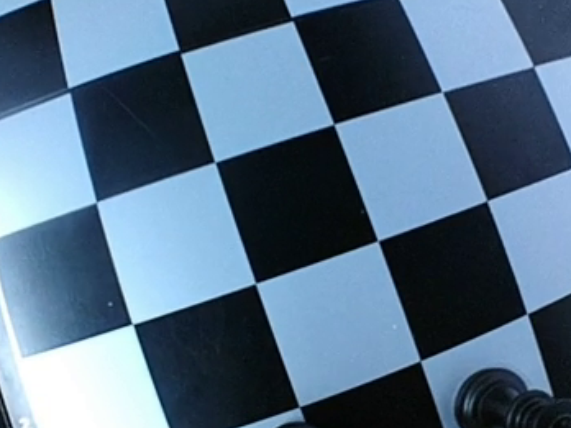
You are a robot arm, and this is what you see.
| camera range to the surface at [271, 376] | 0.129 m |
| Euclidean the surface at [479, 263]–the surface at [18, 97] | 0.130 m |
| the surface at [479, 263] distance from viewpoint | 0.136 m |
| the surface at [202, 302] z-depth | 0.131 m |
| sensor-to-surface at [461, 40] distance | 0.147 m |
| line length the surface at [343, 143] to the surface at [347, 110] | 0.009 m |
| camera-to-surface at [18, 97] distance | 0.138 m |
